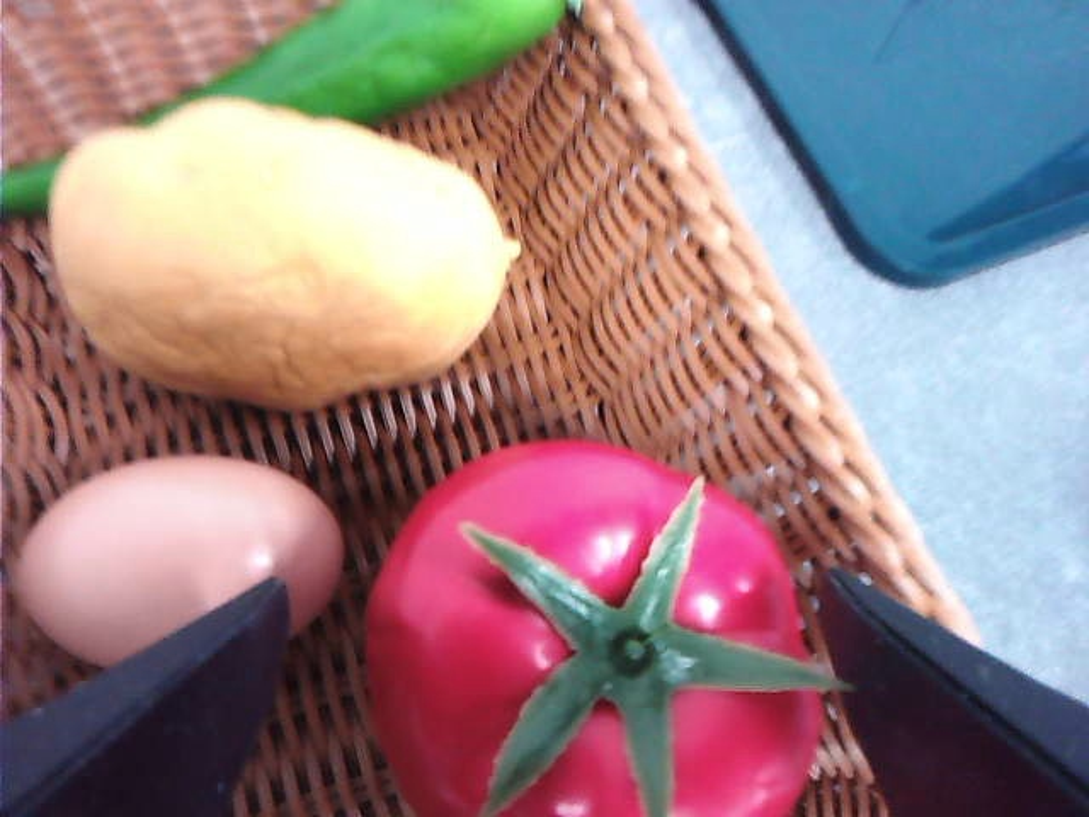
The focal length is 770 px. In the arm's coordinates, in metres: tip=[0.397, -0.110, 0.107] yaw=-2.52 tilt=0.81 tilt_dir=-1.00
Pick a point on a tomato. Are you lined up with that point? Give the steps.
Tomato: pixel (587, 639)
Spot straight below the gripper: (563, 595)
Error right in the picture ≈ 0.004 m
Error up in the picture ≈ -0.007 m
Picture right, in the arm's axes = (cos(yaw), sin(yaw)) = (cos(-2.52), sin(-2.52)) = (-0.813, -0.582)
Picture up, in the arm's axes = (-sin(yaw), cos(yaw)) = (0.582, -0.813)
Move = error right · picture right + error up · picture up = 0.004 · (-0.813, -0.582) + (-0.007) · (0.582, -0.813) = (-0.007, 0.003) m
Target = tip + move = (0.397, -0.110) + (-0.007, 0.003) = (0.390, -0.107) m
Distance to move = √((-0.007)² + 0.003²) = 0.008 m
Lined up (within 0.02 m)? 0.008 < 0.02, so yes
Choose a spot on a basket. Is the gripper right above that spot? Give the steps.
Basket: pixel (681, 325)
Spot straight below the gripper: (563, 595)
Error right in the picture ≈ 0.030 m
Error up in the picture ≈ 0.071 m
Picture right, in the arm's axes = (cos(yaw), sin(yaw)) = (cos(-2.52), sin(-2.52)) = (-0.813, -0.582)
Picture up, in the arm's axes = (-sin(yaw), cos(yaw)) = (0.582, -0.813)
Move = error right · picture right + error up · picture up = 0.030 · (-0.813, -0.582) + 0.071 · (0.582, -0.813) = (0.017, -0.075) m
Target = tip + move = (0.397, -0.110) + (0.017, -0.075) = (0.414, -0.185) m
Distance to move = √(0.017² + (-0.075)²) = 0.077 m
Lined up (within 0.02 m)? 0.077 ≥ 0.02, so no
